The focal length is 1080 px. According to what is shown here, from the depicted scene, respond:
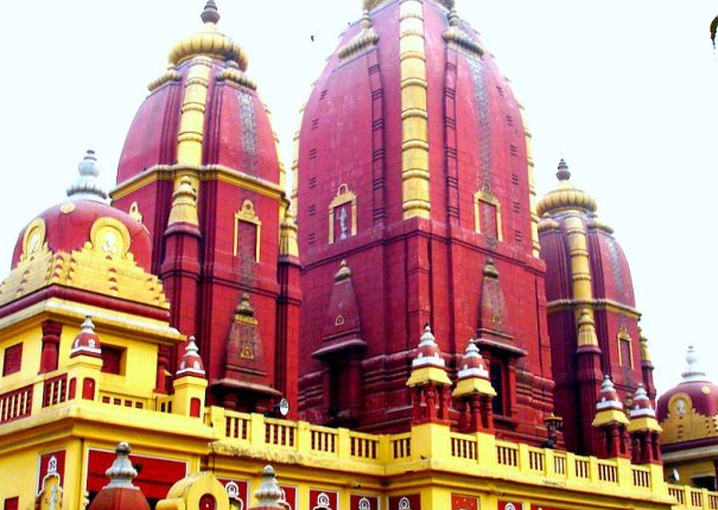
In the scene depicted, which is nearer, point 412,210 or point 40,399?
point 40,399

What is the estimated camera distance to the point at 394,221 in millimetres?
27410

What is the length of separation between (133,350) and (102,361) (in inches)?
31.2

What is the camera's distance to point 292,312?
82.4 ft

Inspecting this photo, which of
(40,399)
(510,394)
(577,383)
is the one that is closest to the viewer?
(40,399)

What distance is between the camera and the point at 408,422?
24.4 meters

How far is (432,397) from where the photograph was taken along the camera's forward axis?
22.1 meters

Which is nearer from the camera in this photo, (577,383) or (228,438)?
(228,438)

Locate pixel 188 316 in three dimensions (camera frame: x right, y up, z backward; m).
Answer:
(-3.68, -1.31, -23.14)

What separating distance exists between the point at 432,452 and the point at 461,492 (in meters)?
1.24

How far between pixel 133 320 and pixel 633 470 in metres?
13.6

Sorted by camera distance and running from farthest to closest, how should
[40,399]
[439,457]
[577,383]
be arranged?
[577,383]
[439,457]
[40,399]

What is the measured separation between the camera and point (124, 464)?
14091 mm

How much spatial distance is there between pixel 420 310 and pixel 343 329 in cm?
233

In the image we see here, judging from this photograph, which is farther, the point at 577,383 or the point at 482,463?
the point at 577,383

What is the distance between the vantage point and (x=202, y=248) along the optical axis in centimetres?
2416

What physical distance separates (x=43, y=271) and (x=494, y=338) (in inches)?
466

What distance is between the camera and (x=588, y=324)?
109 ft

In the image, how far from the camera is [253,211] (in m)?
25.2

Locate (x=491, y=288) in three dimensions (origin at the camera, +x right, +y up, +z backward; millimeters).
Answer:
(3401, -865, -27557)

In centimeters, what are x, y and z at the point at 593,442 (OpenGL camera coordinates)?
(681, -545, -3127)

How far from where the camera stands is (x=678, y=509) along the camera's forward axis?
29300 millimetres

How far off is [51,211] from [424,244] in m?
9.64
